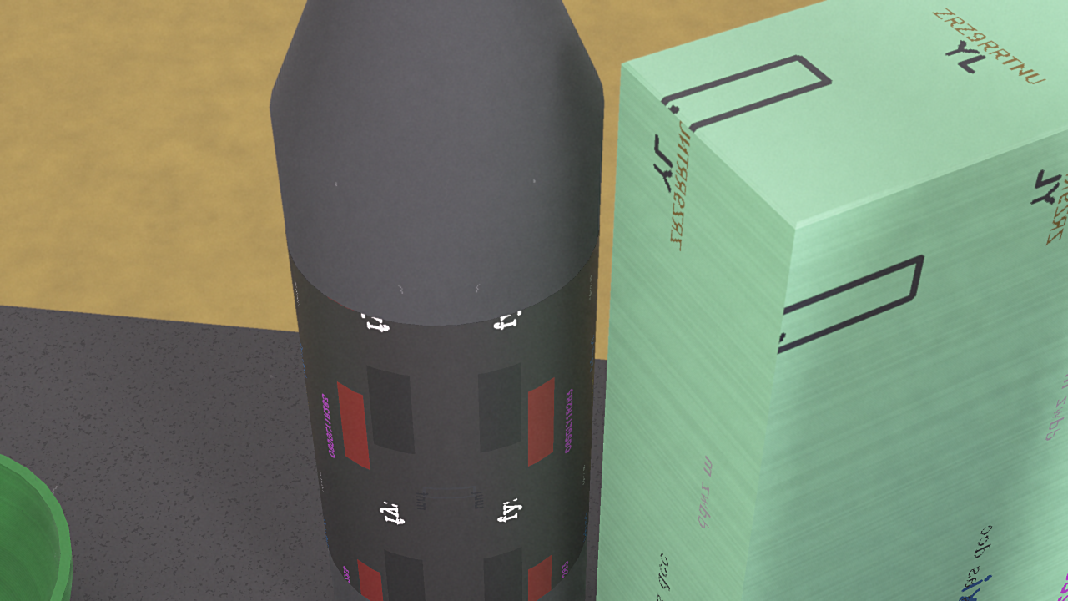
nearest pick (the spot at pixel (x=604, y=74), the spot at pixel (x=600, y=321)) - The spot at pixel (x=600, y=321)
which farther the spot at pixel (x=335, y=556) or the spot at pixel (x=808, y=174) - The spot at pixel (x=335, y=556)
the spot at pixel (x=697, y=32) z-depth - 242.8cm
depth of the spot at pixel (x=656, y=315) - 34.1cm
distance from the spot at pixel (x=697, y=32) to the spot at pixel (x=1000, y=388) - 212.9cm
